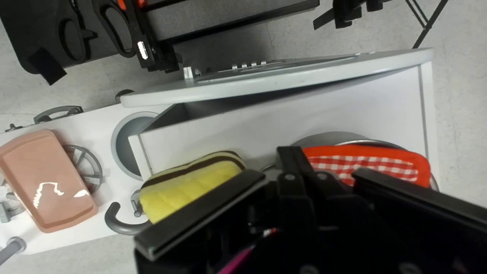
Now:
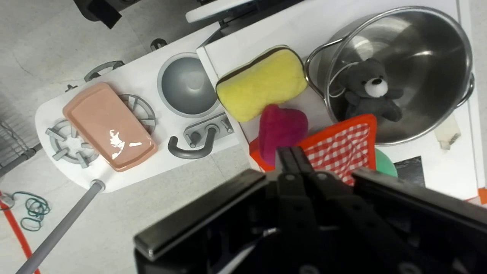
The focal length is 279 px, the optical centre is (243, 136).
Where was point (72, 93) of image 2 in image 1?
[10, 135]
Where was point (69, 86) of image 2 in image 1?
[11, 126]
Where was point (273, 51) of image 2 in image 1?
[216, 160]
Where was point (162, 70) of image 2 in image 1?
[120, 125]
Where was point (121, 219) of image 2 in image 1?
out of view
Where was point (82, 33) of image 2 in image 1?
hidden
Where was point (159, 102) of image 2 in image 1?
[109, 159]
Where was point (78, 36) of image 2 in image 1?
hidden
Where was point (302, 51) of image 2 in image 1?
[255, 157]
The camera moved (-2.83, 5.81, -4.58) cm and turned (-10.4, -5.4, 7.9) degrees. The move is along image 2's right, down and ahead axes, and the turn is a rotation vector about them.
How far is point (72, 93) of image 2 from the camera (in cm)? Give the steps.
Same point in image 1: (10, 135)
Lens distortion: small
Corrected for the turn = (10, 135) rotated by (10.4, 5.4, -7.9) degrees = (49, 114)
Parallax in x = 49 - 72 = -23 px
Pixels from centre = 49 - 243 = -194 px
Depth = (focal length * move right - pixels from centre * move ahead) / parallax = (279 * (-2.83) - (-194) * (-4.58)) / (-23) = (-789.57 - 888.52) / (-23) = -1678.09 / (-23) = 73.0 cm
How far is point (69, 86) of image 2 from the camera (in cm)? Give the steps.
Same point in image 1: (11, 126)
Lens distortion: small
Corrected for the turn = (11, 126) rotated by (10.4, 5.4, -7.9) degrees = (47, 106)
Parallax in x = 47 - 69 = -22 px
Pixels from centre = 47 - 243 = -196 px
Depth = (focal length * move right - pixels from centre * move ahead) / parallax = (279 * (-2.83) - (-196) * (-4.58)) / (-22) = (-789.57 - 897.68) / (-22) = -1687.25 / (-22) = 76.7 cm
